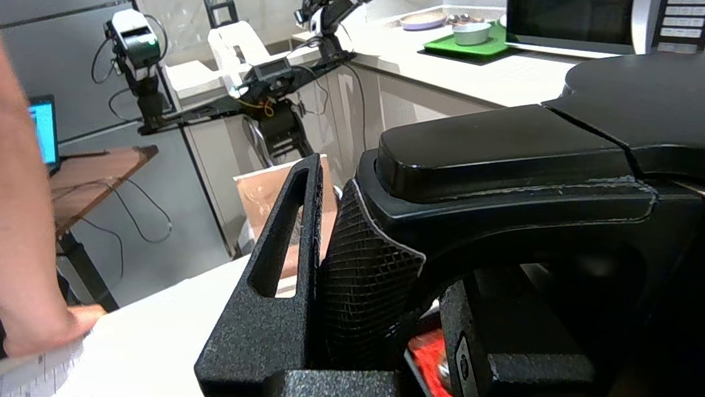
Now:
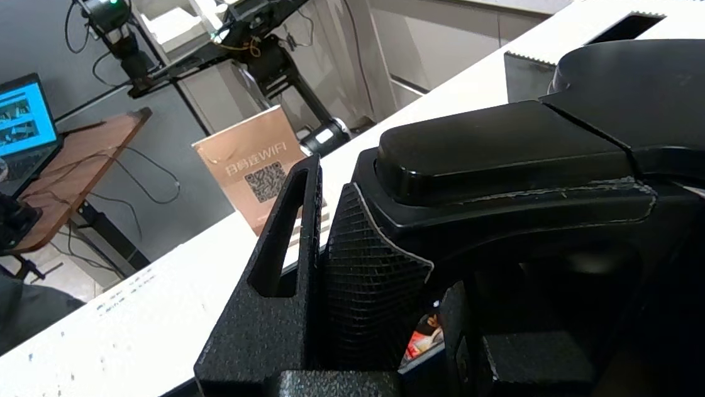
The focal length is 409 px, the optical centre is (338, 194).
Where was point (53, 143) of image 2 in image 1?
[51, 164]
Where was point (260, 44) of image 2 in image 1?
[274, 106]
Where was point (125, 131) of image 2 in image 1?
[128, 165]
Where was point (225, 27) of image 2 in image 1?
[245, 84]
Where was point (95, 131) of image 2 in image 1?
[97, 160]
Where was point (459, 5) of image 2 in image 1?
[466, 100]
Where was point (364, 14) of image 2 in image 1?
[374, 95]
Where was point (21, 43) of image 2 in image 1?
[39, 67]
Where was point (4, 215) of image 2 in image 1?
out of view
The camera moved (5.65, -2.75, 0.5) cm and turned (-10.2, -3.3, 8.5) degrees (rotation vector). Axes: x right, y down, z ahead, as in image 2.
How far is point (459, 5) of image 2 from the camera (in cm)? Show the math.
In image 1: (466, 100)
Lens distortion: small
Corrected for the turn = (466, 100) rotated by (10.2, 3.3, -8.5) degrees = (479, -5)
Shift in x = 479 - 459 = 20 px
Pixels from centre = 479 - 338 = 141 px
Depth = (focal length · move right - pixels from centre · move ahead) / shift = (409 · 5.65 - 141 · 0.5) / 20 = (2310.85 - 70.5) / 20 = 2240.35 / 20 = 112.0 cm
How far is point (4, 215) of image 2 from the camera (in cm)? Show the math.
In image 1: out of view, so can't triangulate
Depth ≈ 85.0 cm
